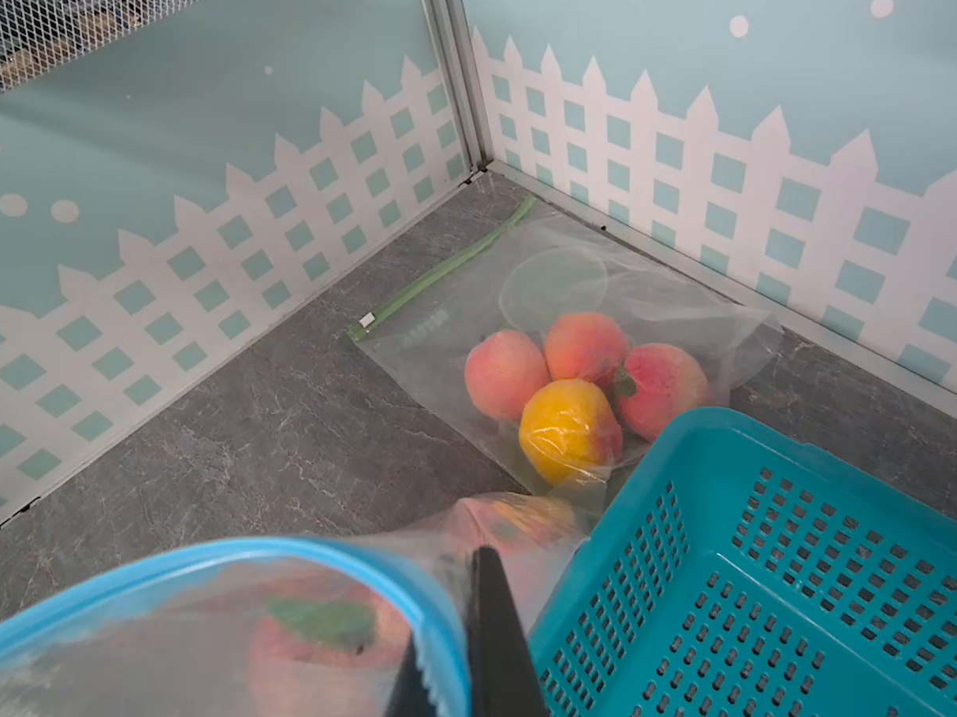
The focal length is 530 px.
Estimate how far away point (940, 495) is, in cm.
35.5
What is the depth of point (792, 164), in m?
0.42
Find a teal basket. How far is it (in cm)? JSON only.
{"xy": [783, 630], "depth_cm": 32.6}
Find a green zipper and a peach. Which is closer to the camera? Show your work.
Green zipper: pixel (452, 262), depth ≈ 59.5 cm
Peach: pixel (662, 380), depth ≈ 38.5 cm
Compare the depths: 38.5 < 59.5
Answer: peach
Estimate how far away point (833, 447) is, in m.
0.39
